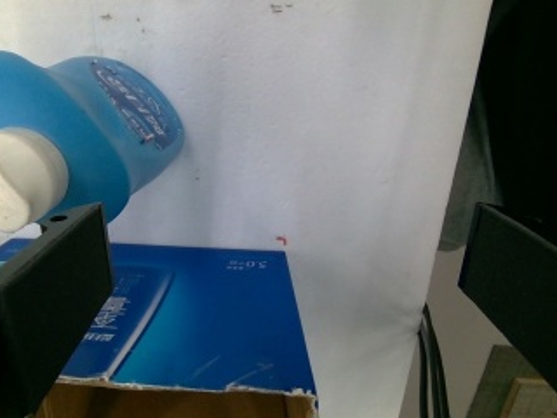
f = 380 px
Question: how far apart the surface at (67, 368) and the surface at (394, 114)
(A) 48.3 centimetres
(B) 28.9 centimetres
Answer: B

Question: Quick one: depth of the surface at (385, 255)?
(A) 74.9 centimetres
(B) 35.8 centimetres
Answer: B

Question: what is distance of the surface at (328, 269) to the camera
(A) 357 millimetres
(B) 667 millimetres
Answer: A

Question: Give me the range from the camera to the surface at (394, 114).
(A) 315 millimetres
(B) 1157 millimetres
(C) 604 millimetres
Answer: A

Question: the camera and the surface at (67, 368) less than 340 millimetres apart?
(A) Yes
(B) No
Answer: A

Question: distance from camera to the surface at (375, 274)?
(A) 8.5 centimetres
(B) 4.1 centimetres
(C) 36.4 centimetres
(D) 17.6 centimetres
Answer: C

